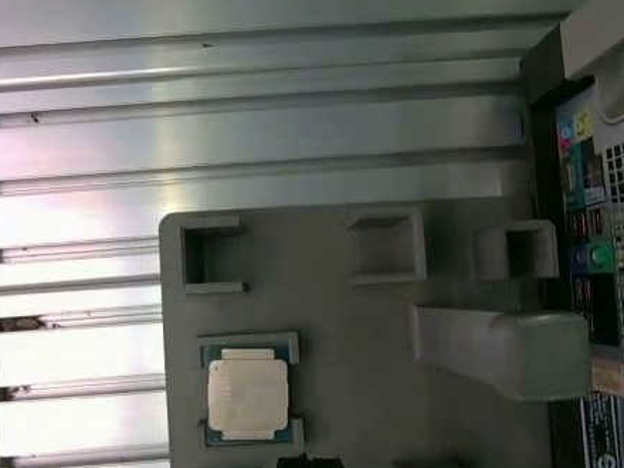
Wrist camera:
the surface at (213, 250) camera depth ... 12 in
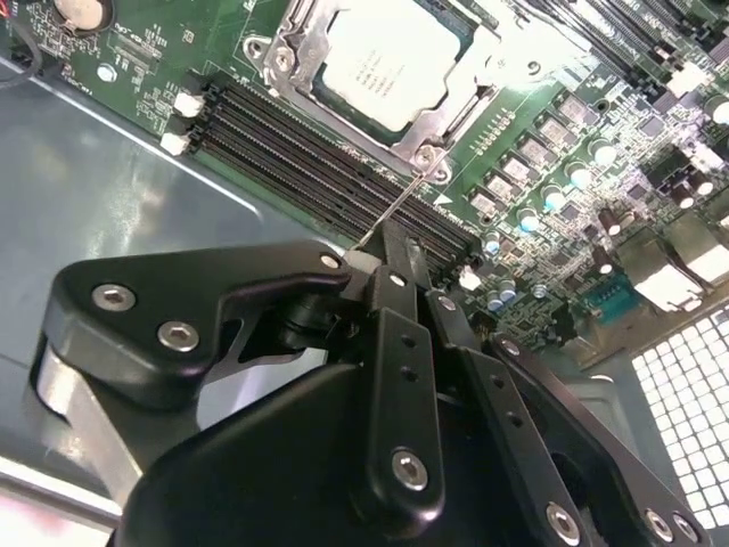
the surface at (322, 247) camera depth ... 5 in
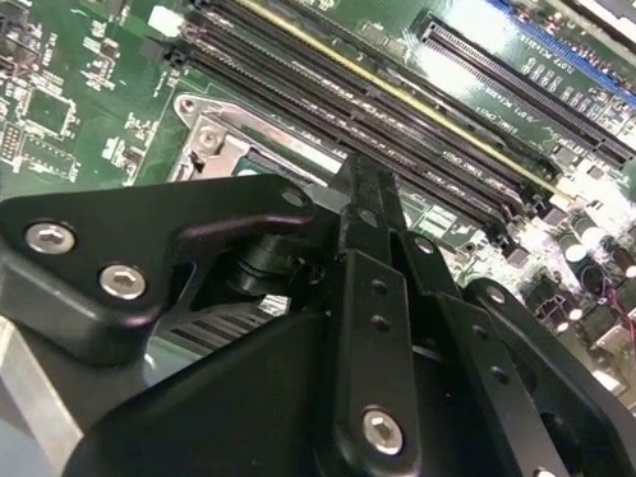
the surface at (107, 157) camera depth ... 8 in
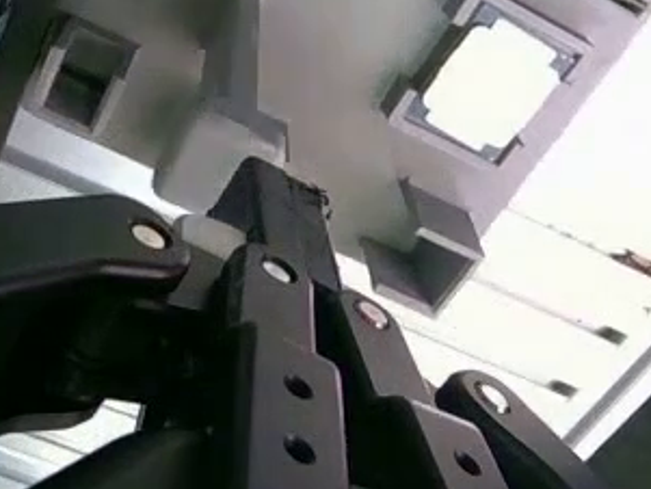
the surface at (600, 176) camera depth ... 16 in
